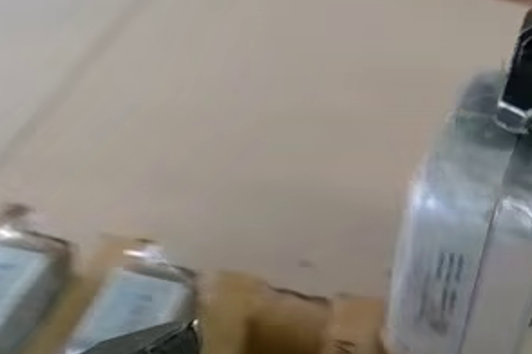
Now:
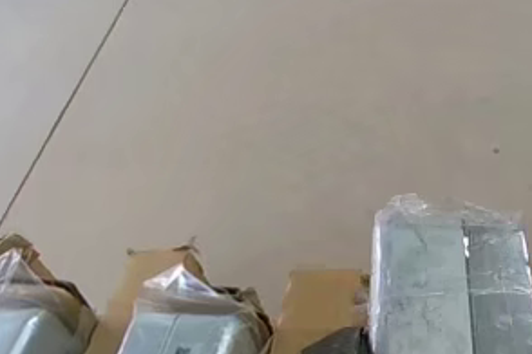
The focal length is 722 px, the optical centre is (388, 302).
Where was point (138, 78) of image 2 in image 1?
[93, 115]
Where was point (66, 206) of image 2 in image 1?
[23, 197]
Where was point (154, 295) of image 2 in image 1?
[128, 262]
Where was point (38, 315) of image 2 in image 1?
[40, 259]
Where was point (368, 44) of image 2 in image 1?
[278, 135]
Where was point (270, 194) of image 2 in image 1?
[189, 223]
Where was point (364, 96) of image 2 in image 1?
[269, 171]
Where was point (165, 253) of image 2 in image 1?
[131, 240]
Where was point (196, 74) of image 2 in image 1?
[142, 124]
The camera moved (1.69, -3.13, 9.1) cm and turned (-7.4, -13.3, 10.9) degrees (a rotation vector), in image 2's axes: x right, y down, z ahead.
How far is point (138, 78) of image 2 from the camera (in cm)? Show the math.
In image 1: (93, 115)
Lens distortion: small
Without the rotation = (93, 115) rotated by (7.4, 13.3, -10.9) degrees = (230, 72)
Disparity in x = 230 - 138 = 92 px
Pixels from centre = 230 - 388 = -158 px
Depth = (focal length · move right - pixels from centre · move ahead) / disparity = (722 · 1.69 - (-158) · 9.1) / 92 = (1220.18 - (-1437.8)) / 92 = 2657.98 / 92 = 28.9 cm
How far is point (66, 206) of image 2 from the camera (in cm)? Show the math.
In image 1: (23, 197)
Lens distortion: small
Without the rotation = (23, 197) rotated by (7.4, 13.3, -10.9) degrees = (188, 165)
Disparity in x = 188 - 66 = 122 px
Pixels from centre = 188 - 388 = -200 px
Depth = (focal length · move right - pixels from centre · move ahead) / disparity = (722 · 1.69 - (-200) · 9.1) / 122 = (1220.18 - (-1820)) / 122 = 3040.18 / 122 = 24.9 cm
